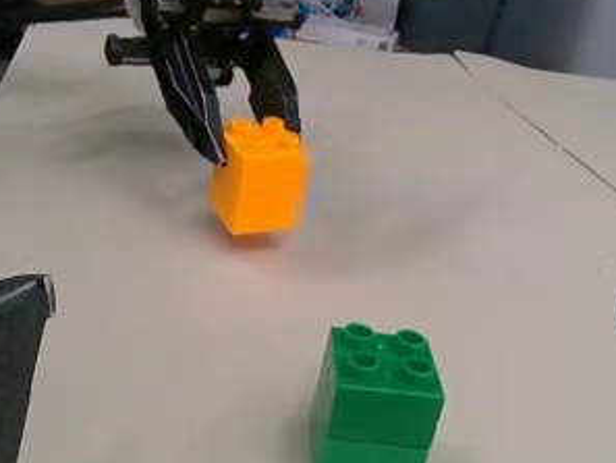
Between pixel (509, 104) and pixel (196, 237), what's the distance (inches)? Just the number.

15.4

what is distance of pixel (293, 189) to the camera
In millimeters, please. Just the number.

345

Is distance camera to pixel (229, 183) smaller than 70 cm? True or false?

true

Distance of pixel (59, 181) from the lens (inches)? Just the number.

15.3

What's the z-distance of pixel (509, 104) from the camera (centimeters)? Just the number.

67.3

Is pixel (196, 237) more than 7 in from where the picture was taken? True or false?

true

